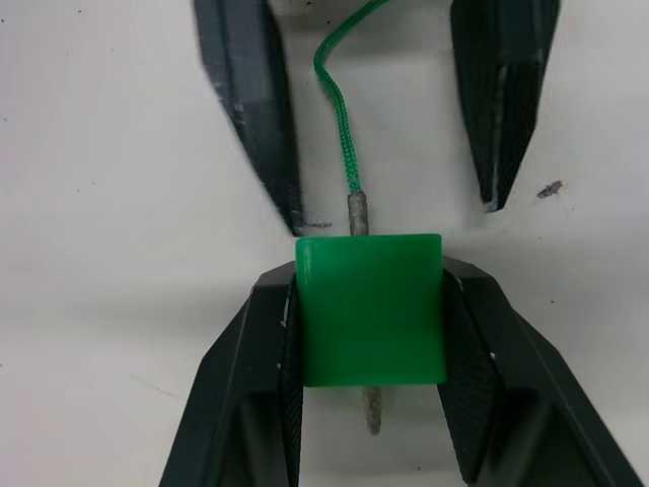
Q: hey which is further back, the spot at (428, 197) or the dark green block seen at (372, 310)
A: spot at (428, 197)
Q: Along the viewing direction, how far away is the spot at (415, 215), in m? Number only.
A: 0.103
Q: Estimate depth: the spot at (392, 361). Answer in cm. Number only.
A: 7.5
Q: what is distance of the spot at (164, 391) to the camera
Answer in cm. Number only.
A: 10.0
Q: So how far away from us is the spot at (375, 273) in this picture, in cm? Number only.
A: 7.7
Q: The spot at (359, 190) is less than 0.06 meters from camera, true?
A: No
